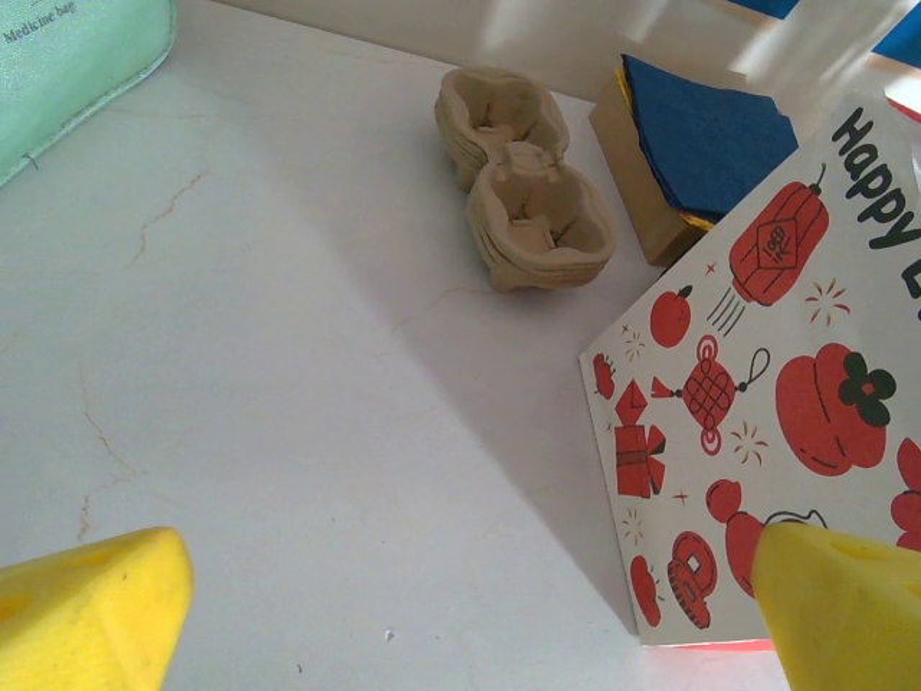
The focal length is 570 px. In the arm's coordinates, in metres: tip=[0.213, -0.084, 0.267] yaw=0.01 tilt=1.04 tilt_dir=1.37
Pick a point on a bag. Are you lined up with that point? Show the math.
Bag: pixel (72, 53)
Spot straight below the gripper: (317, 649)
Error right in the image ≈ -0.207 m
Error up in the image ≈ 0.338 m
Image right, in the arm's axes = (cos(yaw), sin(yaw)) = (cos(0.01), sin(0.01)) = (1.000, 0.010)
Image up, in the arm's axes = (-sin(yaw), cos(yaw)) = (-0.010, 1.000)
Move = error right × image right + error up × image up = -0.207 × (1.000, 0.010) + 0.338 × (-0.010, 1.000) = (-0.210, 0.336) m
Target = tip + move = (0.213, -0.084) + (-0.210, 0.336) = (0.003, 0.252) m
Distance to move = √((-0.210)² + 0.336²) = 0.396 m
Lined up (within 0.02 m)? 0.396 ≥ 0.02, so no
